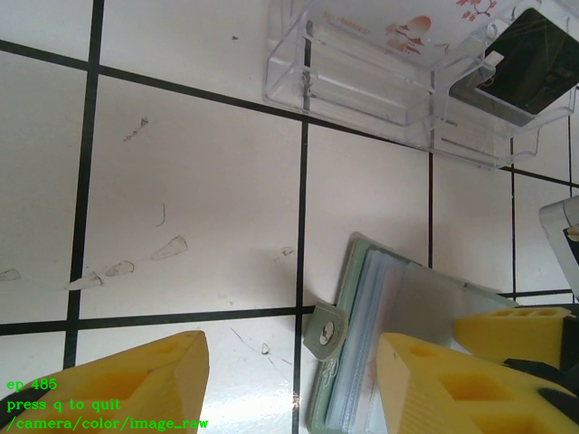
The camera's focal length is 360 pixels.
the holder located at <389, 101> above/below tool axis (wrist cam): up by 1.6 in
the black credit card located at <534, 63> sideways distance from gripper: right by 5.4 in
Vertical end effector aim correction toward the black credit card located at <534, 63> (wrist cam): up
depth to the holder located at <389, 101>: 8.6 in
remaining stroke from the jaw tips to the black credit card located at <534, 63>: 5.9 in
